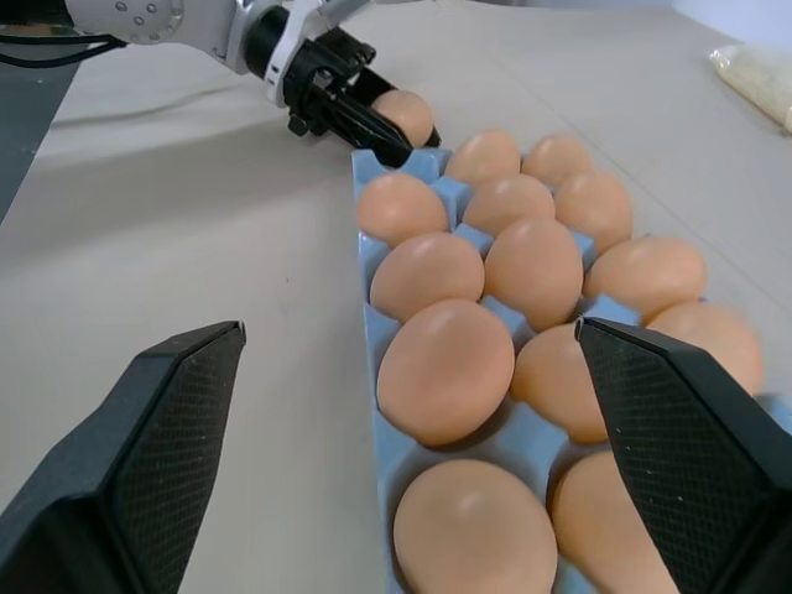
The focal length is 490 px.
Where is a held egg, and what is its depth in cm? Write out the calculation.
Pixel: (402, 113)
Endpoints: (387, 93), (429, 133)
Apparent size = √((429 − 387)² + (133 − 93)²) = 58 px
Physical size ≈ 3.8 cm
Distance from the camera = focal length × physical size ÷ apparent size = 490 × 3.8 ÷ 58 = 32.1 cm
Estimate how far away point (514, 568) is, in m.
0.118
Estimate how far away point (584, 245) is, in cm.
22.3
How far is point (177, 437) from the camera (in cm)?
7.1
